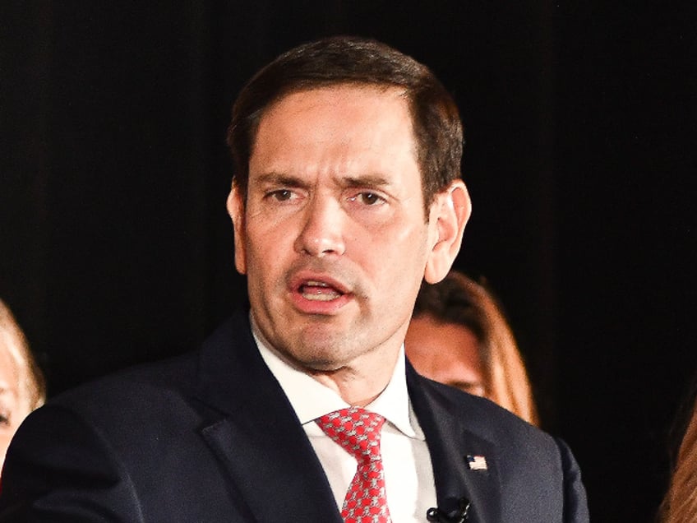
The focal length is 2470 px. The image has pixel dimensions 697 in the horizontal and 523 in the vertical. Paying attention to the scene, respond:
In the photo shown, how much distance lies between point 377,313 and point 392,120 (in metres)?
0.46

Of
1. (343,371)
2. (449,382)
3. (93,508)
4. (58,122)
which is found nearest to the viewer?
(93,508)

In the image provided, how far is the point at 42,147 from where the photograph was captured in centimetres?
640

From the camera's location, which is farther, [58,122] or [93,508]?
[58,122]

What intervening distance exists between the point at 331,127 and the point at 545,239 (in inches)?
104

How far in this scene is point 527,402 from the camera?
7594 millimetres

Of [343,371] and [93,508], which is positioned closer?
[93,508]

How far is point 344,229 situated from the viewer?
4941 millimetres

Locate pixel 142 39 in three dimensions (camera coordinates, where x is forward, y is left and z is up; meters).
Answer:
(6.78, 0.56, 0.61)

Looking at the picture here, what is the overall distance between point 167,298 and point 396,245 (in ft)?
5.97

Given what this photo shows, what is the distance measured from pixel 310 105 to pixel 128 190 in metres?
1.69

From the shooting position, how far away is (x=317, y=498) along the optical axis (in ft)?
15.2

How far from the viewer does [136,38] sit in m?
6.76

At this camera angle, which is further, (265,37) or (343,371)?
(265,37)

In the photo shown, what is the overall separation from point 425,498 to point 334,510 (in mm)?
530

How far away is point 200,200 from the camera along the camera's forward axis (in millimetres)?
6922

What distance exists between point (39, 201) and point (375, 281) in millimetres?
1652

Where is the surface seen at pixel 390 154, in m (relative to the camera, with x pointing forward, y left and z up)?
(5.14, -0.09, 0.22)

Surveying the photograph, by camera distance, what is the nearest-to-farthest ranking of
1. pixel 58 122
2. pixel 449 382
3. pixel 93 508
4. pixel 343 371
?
pixel 93 508 < pixel 343 371 < pixel 58 122 < pixel 449 382

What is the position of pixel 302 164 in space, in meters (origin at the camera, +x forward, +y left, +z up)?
(4.98, 0.09, 0.19)

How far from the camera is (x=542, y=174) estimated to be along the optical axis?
7.61 meters

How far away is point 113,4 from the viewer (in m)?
6.73

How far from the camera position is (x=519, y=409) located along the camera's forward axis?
7625mm
